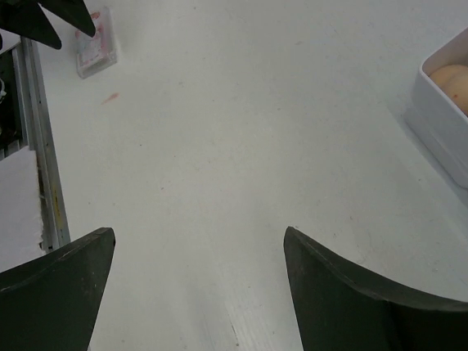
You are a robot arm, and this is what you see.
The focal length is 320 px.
- end effector lateral offset to the sponges near (453,78): Right 18.7 cm
- the sponges near (453,78) camera distance: 23.8 cm
